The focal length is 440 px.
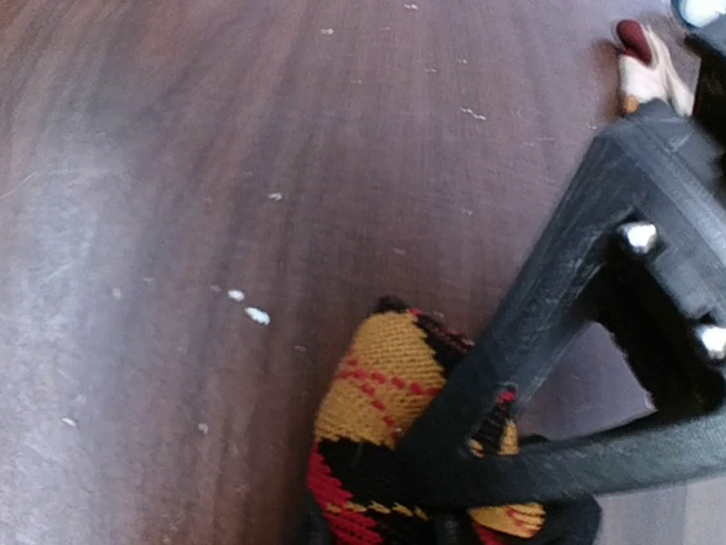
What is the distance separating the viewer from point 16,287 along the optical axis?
8.0 centimetres

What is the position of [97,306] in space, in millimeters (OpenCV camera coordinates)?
(-61, 8, 87)

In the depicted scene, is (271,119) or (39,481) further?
(271,119)

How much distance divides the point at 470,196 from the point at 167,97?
9.9 centimetres

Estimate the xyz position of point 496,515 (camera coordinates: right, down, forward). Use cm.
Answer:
(2.9, 5.3, 8.3)

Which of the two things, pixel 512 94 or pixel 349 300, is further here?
pixel 512 94

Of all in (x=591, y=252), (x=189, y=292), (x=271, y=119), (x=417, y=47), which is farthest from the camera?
(x=417, y=47)

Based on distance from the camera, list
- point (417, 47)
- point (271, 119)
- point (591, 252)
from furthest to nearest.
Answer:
1. point (417, 47)
2. point (271, 119)
3. point (591, 252)

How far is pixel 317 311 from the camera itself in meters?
0.109

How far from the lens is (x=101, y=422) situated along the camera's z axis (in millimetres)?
81

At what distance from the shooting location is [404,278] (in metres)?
0.121

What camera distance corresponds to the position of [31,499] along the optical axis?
68 millimetres

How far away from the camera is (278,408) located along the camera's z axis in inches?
3.86

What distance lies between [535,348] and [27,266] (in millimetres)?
111

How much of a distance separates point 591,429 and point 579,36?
0.229 m

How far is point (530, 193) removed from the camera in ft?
0.507

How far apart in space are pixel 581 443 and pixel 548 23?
238 millimetres

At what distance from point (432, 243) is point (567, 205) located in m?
0.060

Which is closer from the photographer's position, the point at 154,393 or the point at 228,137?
the point at 154,393

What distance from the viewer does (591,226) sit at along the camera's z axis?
6.8 centimetres

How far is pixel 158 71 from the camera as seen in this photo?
10.9cm

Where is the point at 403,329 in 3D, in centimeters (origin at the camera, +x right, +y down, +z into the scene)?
(0.9, 1.2, 9.4)
